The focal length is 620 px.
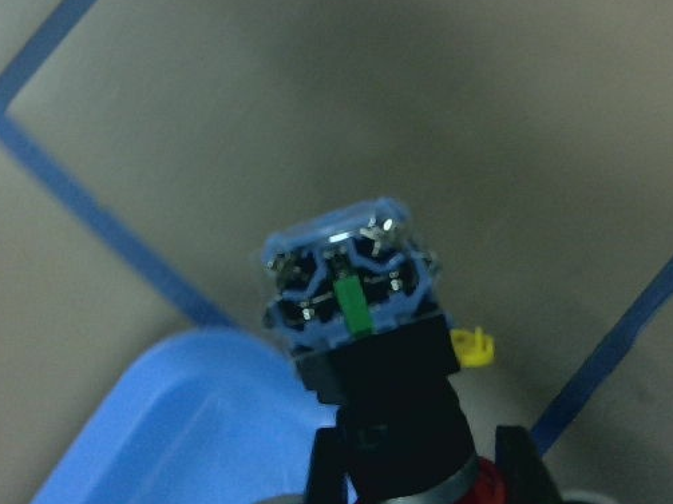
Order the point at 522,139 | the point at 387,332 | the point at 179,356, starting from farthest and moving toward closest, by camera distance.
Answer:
the point at 522,139, the point at 179,356, the point at 387,332

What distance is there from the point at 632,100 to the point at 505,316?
95mm

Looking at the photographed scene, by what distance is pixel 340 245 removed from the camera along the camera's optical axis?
127 mm

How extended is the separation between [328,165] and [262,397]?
89mm

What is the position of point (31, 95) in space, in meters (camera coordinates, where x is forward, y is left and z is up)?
(0.242, 0.116, 0.060)

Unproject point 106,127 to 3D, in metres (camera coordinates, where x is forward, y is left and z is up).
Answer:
(0.241, 0.087, 0.047)

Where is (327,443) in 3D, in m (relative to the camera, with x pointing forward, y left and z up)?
(0.148, 0.002, -0.045)

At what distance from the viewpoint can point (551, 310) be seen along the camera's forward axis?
23.3cm

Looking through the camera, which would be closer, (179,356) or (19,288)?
(179,356)

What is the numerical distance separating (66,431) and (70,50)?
5.72 inches

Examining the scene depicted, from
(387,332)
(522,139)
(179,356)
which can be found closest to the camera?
(387,332)

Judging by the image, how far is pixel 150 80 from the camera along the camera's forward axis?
0.239 m

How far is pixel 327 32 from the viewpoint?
0.236 meters

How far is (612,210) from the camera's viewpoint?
0.231 meters

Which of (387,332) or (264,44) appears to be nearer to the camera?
(387,332)

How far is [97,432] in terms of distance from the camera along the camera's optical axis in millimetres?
213

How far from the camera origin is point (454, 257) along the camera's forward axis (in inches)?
9.23

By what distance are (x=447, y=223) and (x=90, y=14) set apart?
0.158 metres

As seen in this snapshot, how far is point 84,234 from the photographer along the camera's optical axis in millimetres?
242

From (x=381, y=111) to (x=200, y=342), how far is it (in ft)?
0.353

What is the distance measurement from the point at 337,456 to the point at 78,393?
141mm

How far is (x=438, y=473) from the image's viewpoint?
0.425 ft

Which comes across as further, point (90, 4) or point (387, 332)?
point (90, 4)
